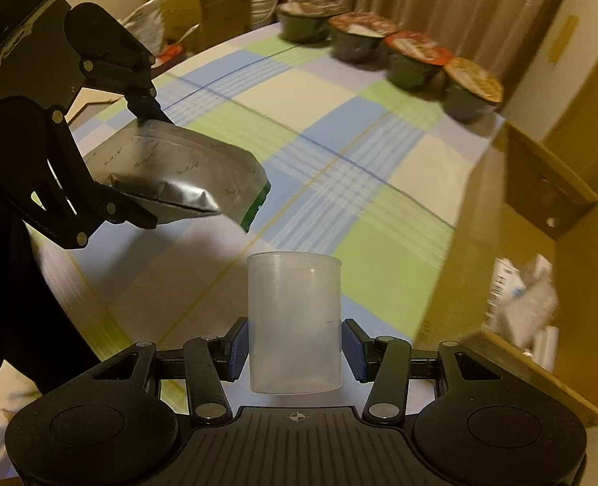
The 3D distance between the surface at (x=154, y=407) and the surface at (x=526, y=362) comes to 207 mm.
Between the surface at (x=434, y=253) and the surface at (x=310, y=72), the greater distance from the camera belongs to the surface at (x=310, y=72).
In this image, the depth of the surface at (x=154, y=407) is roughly 52 mm.
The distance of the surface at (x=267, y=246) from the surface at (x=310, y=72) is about 401 mm.
